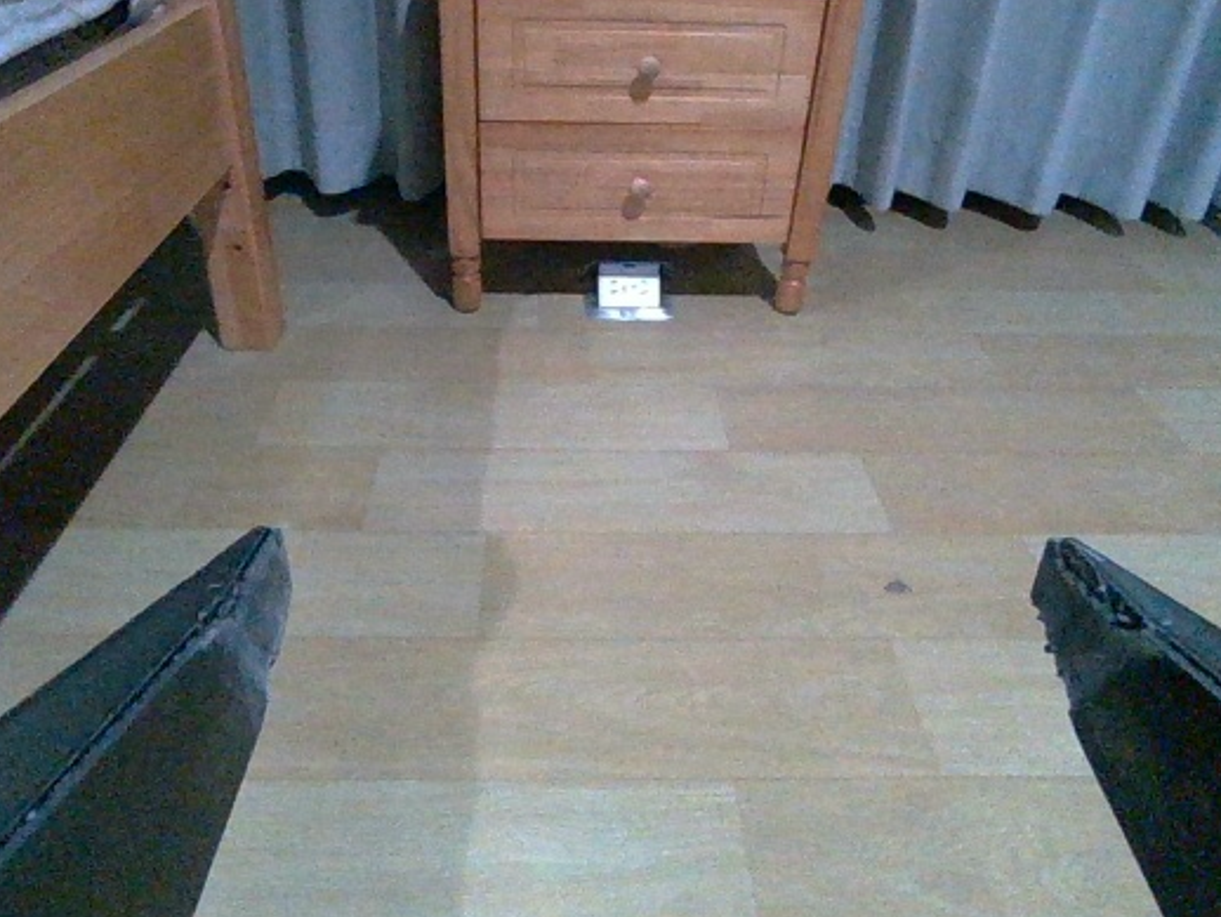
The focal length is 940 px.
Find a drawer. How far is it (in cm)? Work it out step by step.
Pixel: (694, 57)
Opposite edges: (480, 53), (814, 62)
Span in pixels = sqrt((814 - 480)^2 + (62 - 53)^2) = 334 px
Real span ≈ 37.4 cm
Depth = focal length * real span / span in pixels = 940 * 37.4 / 334 = 105.3 cm
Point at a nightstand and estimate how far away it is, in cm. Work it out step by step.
Pixel: (651, 34)
Opposite edges: (445, 85), (848, 88)
Span in pixels = sqrt((848 - 445)^2 + (88 - 85)^2) = 403 px
Real span ≈ 45.5 cm
Depth = focal length * real span / span in pixels = 940 * 45.5 / 403 = 106.1 cm
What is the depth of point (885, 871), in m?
0.592
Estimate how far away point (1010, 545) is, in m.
0.866
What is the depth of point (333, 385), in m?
1.066
